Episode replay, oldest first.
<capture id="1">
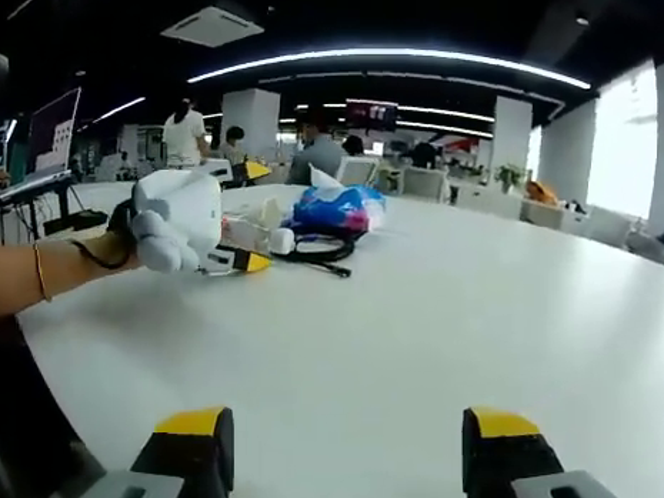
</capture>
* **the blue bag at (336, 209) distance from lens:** 0.47 m
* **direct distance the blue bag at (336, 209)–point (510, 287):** 0.28 m
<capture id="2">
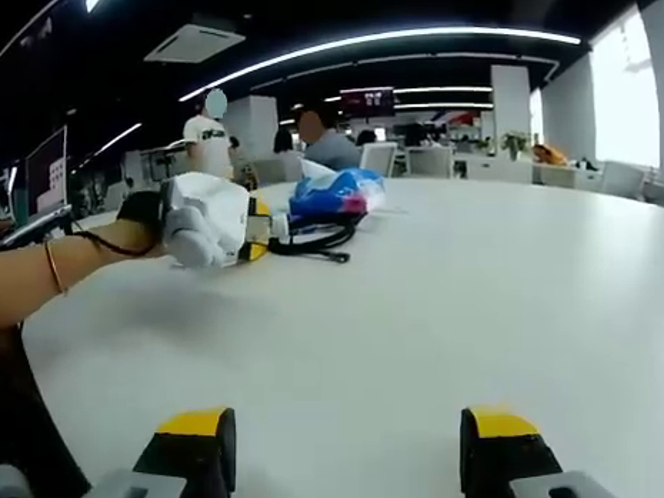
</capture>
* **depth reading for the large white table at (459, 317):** 0.21 m
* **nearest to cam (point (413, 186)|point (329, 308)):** point (329, 308)
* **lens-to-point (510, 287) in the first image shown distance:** 0.36 m
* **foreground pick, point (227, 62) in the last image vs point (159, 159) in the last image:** point (227, 62) in the last image
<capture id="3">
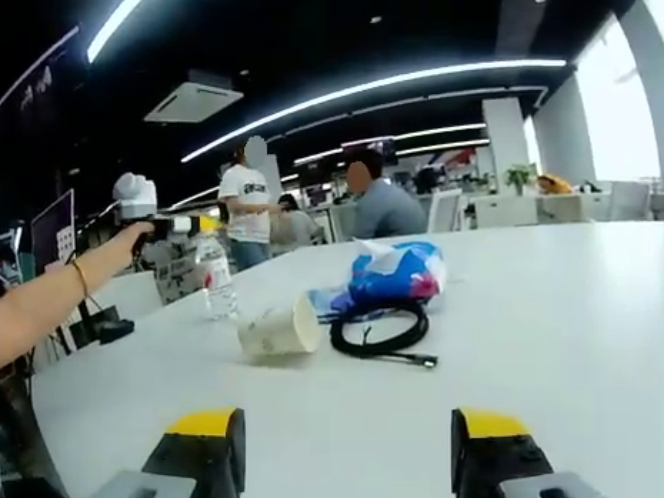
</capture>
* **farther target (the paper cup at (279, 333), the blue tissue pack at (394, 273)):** the blue tissue pack
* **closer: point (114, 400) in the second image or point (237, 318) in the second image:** point (114, 400) in the second image
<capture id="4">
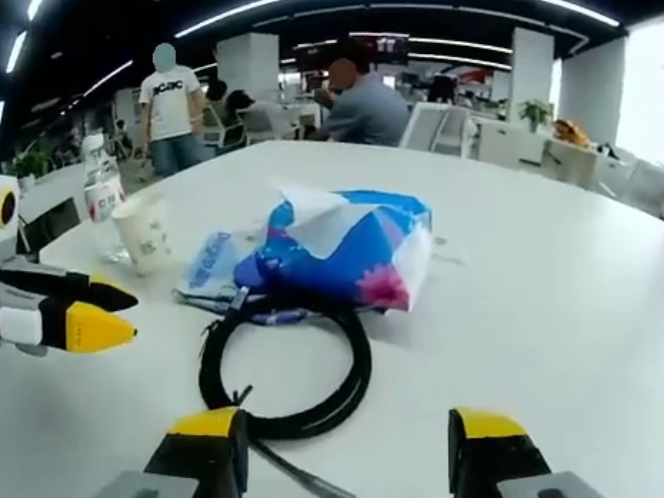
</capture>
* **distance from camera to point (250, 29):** 4.34 m
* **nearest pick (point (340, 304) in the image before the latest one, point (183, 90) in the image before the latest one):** point (340, 304) in the image before the latest one
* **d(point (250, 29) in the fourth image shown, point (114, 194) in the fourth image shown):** 5.80 m
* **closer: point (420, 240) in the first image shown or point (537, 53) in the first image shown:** point (420, 240) in the first image shown
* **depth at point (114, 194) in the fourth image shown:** 0.32 m
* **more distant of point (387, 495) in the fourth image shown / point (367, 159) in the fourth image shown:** point (367, 159) in the fourth image shown
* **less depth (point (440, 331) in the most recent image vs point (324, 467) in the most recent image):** point (324, 467) in the most recent image
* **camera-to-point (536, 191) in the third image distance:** 2.73 m
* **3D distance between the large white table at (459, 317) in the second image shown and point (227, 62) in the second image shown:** 5.32 m
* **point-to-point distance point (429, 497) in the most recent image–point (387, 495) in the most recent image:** 0.02 m
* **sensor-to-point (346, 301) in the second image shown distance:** 0.25 m
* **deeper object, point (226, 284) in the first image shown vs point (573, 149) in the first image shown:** point (573, 149) in the first image shown
